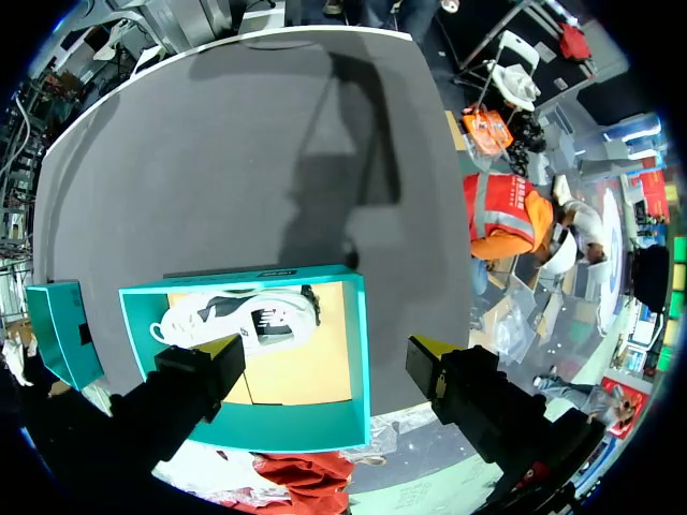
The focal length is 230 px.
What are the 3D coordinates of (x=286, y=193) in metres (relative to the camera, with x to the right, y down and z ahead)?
(-0.085, -0.110, 0.390)

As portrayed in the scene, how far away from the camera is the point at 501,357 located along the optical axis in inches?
51.13

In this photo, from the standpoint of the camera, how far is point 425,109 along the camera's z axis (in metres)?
0.409

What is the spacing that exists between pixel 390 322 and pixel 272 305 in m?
0.231

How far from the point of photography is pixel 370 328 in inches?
16.30

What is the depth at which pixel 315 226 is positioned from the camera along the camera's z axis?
0.397m

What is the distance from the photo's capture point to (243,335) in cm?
29.2

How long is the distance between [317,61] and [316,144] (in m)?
0.240

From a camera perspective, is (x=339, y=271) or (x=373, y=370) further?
(x=373, y=370)

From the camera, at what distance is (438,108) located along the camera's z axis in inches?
16.22

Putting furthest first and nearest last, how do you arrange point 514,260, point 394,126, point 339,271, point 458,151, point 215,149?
point 458,151 → point 514,260 → point 394,126 → point 215,149 → point 339,271

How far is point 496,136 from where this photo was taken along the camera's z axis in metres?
1.178

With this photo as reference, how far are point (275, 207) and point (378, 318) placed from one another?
278 mm

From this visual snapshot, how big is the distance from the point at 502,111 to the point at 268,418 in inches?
89.13

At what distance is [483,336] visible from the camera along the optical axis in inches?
50.35

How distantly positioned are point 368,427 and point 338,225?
1.141 feet

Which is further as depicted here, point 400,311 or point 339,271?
point 400,311

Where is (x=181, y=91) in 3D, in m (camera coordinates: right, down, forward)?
(-0.375, -0.405, 0.354)

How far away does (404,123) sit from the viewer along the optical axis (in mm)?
405

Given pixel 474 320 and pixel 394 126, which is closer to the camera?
pixel 394 126

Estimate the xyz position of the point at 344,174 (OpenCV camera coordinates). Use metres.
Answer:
(0.019, -0.148, 0.398)

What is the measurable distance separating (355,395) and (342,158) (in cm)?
43.1

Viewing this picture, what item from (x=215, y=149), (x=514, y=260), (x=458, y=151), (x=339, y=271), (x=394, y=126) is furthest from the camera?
(x=458, y=151)
